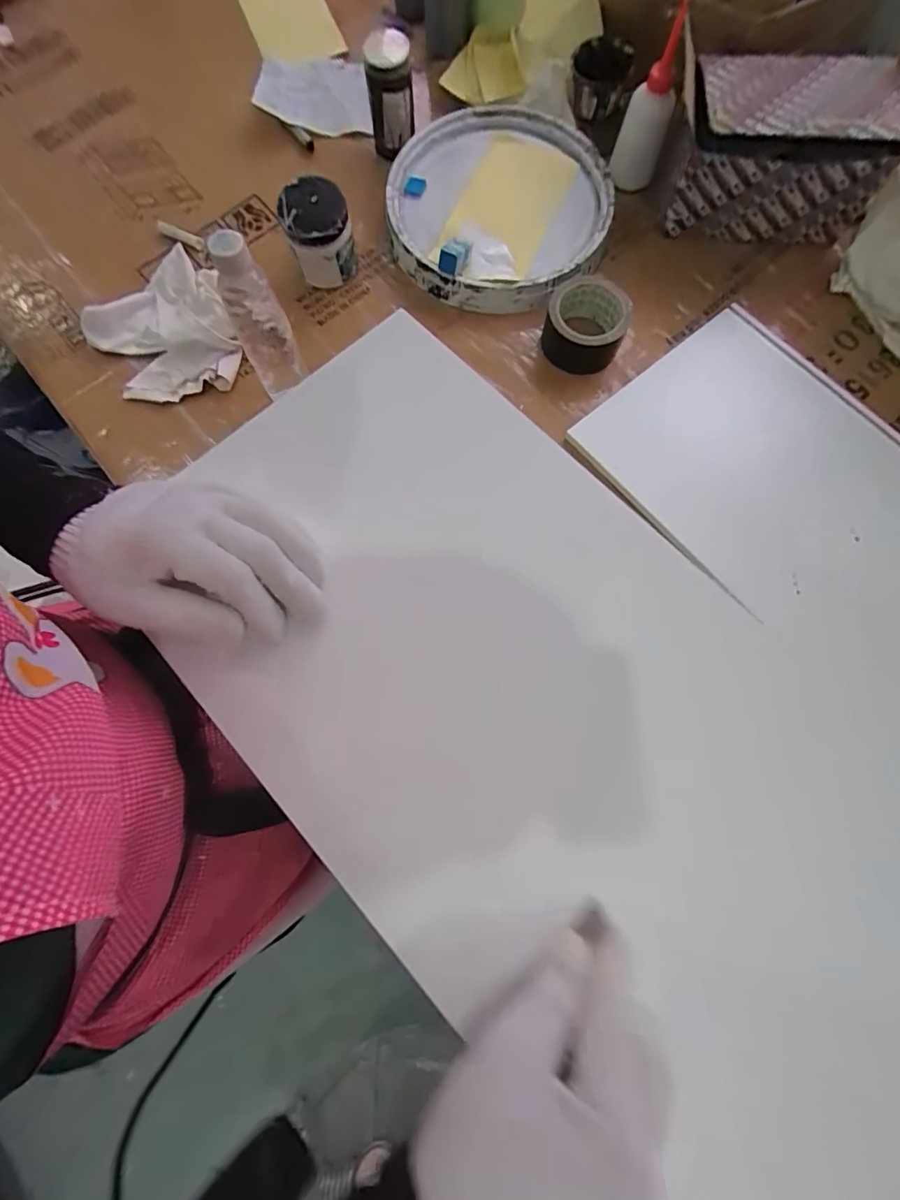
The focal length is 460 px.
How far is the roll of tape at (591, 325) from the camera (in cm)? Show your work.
Edges: (586, 275), (586, 376)
Actual size ≈ 11.9 cm
Size in pixels = 376 − 275 = 101 px
Depth = focal length × actual size ÷ size in pixels = 460 × 11.9 ÷ 101 = 54.2 cm
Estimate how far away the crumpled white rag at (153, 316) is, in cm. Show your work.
Edges: (152, 274), (230, 391)
Actual size ≈ 17.2 cm
Size in pixels = √((230 − 152)² + (391 − 274)²) = 141 px
Depth = focal length × actual size ÷ size in pixels = 460 × 17.2 ÷ 141 = 56.1 cm
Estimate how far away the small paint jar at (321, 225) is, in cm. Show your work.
Edges: (298, 177), (345, 283)
Actual size ≈ 14.1 cm
Size in pixels = √((345 − 298)² + (283 − 177)²) = 116 px
Depth = focal length × actual size ÷ size in pixels = 460 × 14.1 ÷ 116 = 55.9 cm
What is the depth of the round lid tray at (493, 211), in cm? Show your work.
Edges: (385, 206), (614, 206)
Actual size ≈ 28.1 cm
Size in pixels = 614 − 385 = 229 px
Depth = focal length × actual size ÷ size in pixels = 460 × 28.1 ÷ 229 = 56.4 cm
